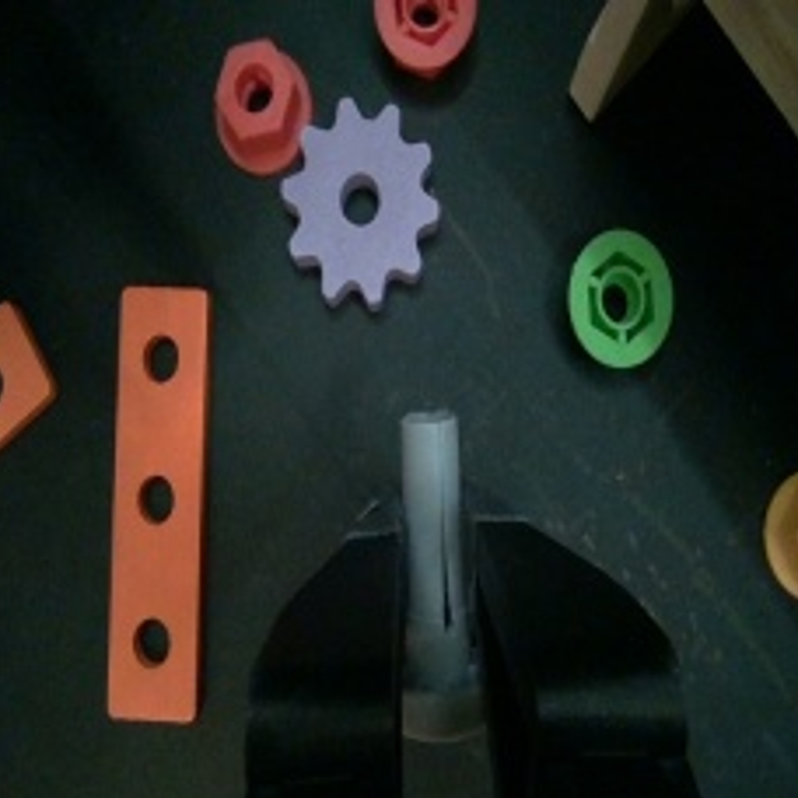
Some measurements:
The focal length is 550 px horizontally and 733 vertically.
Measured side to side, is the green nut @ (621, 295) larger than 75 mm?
No
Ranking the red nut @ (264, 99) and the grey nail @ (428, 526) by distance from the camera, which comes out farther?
red nut
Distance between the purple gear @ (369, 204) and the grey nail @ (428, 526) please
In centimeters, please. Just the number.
12.0
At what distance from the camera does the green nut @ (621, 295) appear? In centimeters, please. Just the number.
19.4
